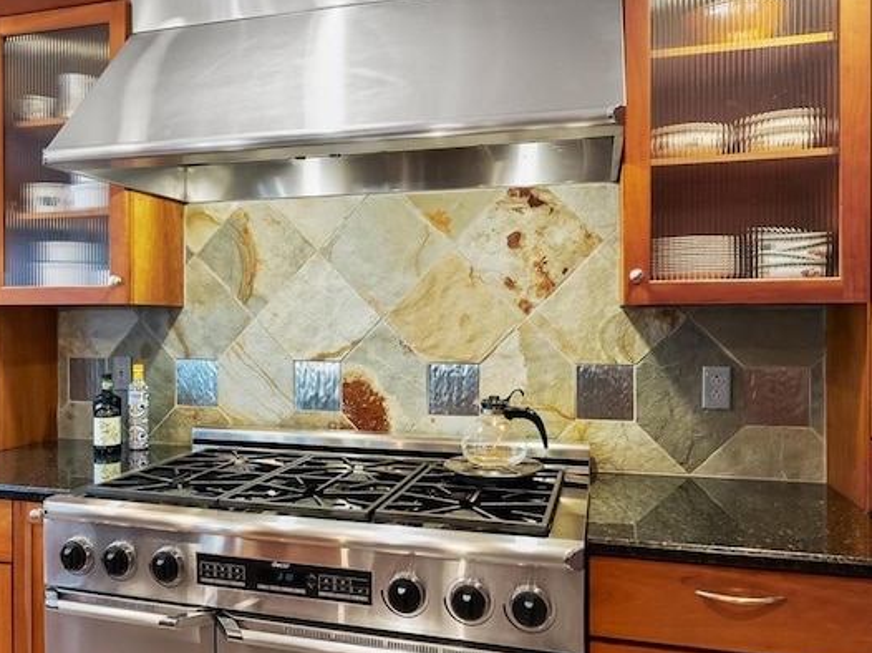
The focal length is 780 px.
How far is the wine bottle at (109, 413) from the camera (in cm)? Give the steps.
Edge pixels: (108, 374), (108, 463)
Actual size: about 26.3 cm
Size in pixels = 463 - 374 = 89 px
Distance from the camera = focal length * actual size / size in pixels = 780 * 26.3 / 89 = 230.5 cm
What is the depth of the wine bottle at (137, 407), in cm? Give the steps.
Edge pixels: (137, 361), (137, 452)
Actual size: about 28.2 cm
Size in pixels = 452 - 361 = 91 px
Distance from the camera = focal length * actual size / size in pixels = 780 * 28.2 / 91 = 241.7 cm
